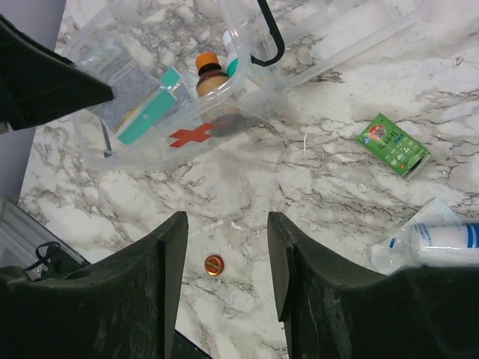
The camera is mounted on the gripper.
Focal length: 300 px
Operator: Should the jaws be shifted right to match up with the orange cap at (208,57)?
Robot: No.
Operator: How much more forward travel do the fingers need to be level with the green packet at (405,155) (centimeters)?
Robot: Approximately 10.6 cm.
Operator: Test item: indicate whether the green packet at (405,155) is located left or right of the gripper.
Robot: Right.
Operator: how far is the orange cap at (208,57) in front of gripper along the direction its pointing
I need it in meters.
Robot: Approximately 0.260 m.
